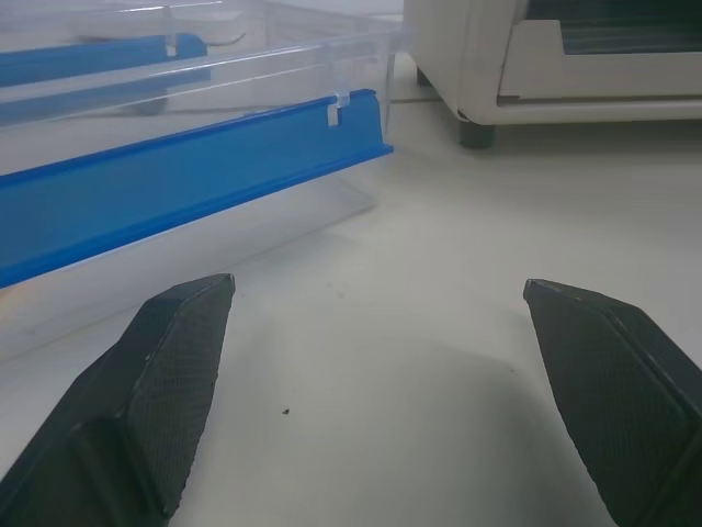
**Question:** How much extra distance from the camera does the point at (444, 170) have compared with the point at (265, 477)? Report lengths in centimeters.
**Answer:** 10.4cm

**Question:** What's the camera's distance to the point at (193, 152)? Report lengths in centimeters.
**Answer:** 11.6cm

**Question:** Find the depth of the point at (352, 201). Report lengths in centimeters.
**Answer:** 17.4cm

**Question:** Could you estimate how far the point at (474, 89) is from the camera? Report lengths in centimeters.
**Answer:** 18.0cm

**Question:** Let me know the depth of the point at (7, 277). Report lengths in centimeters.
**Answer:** 9.5cm

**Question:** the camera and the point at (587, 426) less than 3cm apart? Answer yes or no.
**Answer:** no

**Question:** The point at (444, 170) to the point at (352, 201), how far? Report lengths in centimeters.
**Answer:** 4.8cm

